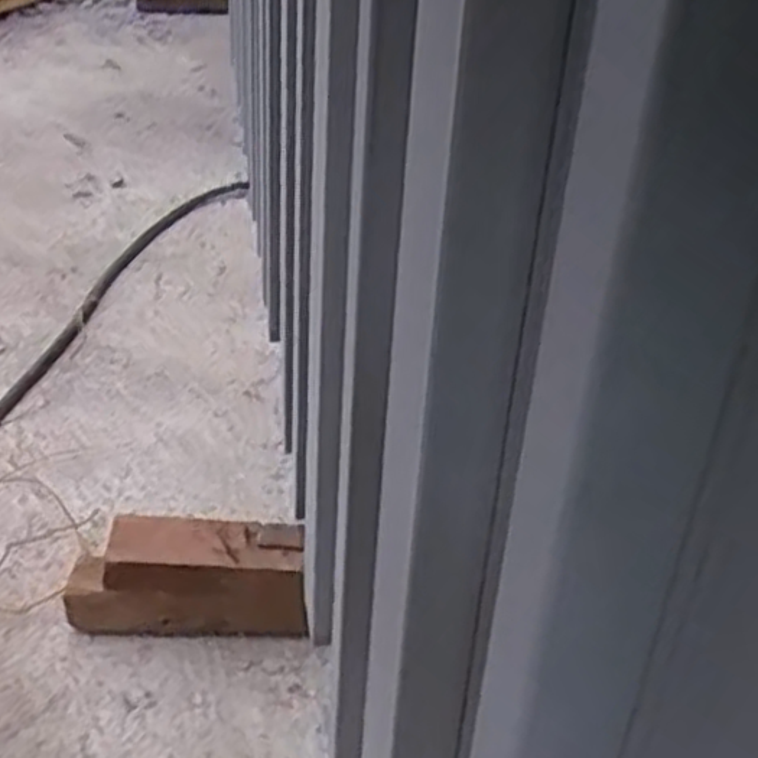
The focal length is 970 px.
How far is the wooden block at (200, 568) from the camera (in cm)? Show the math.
Edges: (67, 579), (304, 585)
True size: about 18.6 cm
Size in the image = sqrt((304 - 67)^2 + (585 - 579)^2) = 237 px
Depth = focal length * true size / size in the image = 970 * 18.6 / 237 = 76.1 cm
